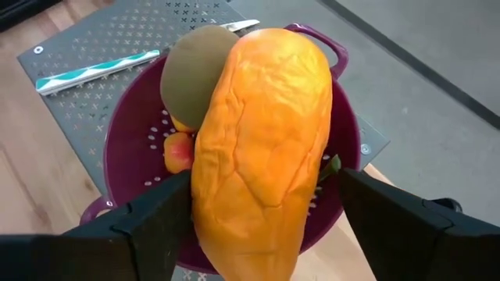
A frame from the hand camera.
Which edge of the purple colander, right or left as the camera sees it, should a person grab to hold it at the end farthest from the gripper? Left.
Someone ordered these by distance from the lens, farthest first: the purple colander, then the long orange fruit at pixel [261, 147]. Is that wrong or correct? Correct.
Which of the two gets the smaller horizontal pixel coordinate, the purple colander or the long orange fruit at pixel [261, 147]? The purple colander.
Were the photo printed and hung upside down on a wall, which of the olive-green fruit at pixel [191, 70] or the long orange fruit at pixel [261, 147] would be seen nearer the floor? The olive-green fruit.
